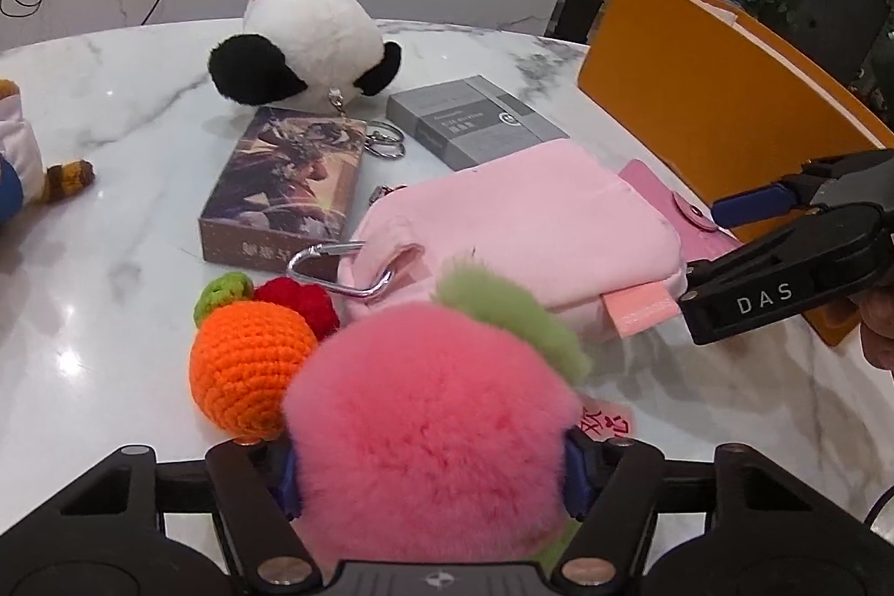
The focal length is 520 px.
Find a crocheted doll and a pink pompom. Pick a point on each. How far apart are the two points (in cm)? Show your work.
Crocheted doll: at (252, 342), depth ≈ 13.8 cm
Pink pompom: at (426, 420), depth ≈ 11.2 cm
Difference across the image ≈ 5.1 cm
Depth difference = 13.8 - 11.2 = 2.6 cm
Total distance = √(difference across the image² + depth difference²) = √(5.1² + 2.6²) = 5.7 cm
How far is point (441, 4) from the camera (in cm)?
136.1
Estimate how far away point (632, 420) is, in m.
0.197
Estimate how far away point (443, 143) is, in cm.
27.1
